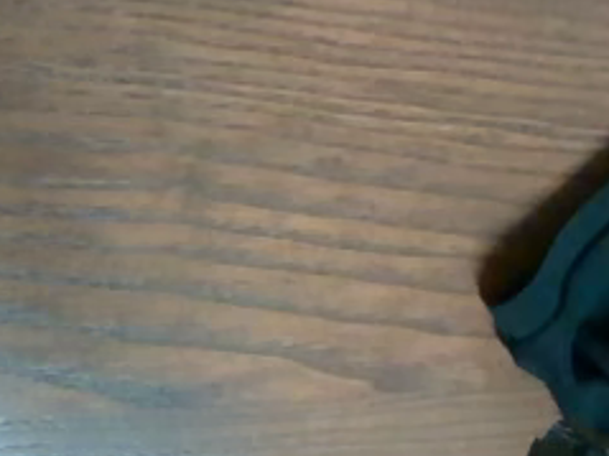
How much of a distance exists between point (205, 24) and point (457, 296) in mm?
132

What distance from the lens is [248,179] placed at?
0.902ft

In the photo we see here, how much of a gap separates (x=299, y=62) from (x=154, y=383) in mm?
116

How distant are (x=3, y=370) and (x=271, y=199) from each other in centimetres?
10.2

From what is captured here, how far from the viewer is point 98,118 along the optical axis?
25.2 centimetres

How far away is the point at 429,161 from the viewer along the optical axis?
303 millimetres

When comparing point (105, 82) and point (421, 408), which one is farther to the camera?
point (421, 408)

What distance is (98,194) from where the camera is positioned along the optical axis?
0.832ft

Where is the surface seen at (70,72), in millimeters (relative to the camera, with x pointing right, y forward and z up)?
(-73, 247, 48)

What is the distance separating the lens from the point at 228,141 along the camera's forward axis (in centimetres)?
27.1

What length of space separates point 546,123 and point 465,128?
0.112ft

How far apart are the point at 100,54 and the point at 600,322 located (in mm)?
203

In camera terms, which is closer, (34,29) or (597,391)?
(34,29)

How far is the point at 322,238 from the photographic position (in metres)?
0.288

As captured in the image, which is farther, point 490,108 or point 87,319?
point 490,108

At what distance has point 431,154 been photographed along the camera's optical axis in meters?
0.304

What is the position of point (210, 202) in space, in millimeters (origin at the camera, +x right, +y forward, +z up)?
(-31, 270, 8)

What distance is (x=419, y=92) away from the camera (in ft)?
0.985

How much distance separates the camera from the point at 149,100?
25.9 cm

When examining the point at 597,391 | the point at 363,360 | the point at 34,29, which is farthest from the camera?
the point at 597,391

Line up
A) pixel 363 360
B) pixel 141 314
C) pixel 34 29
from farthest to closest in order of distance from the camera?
1. pixel 363 360
2. pixel 141 314
3. pixel 34 29

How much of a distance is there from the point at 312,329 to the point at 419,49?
104mm

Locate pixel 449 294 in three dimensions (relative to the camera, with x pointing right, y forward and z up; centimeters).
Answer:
(4.9, 31.0, -2.3)
